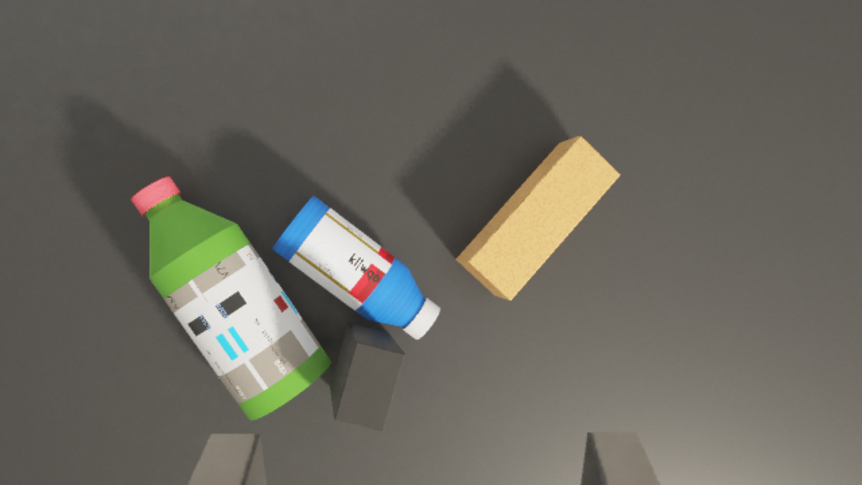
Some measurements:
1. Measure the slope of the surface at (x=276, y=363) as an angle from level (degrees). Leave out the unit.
12
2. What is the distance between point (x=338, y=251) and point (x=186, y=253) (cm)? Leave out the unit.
10.2
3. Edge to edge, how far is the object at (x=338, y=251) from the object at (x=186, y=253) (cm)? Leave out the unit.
1.0
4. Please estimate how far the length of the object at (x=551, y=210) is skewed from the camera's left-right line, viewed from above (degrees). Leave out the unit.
48
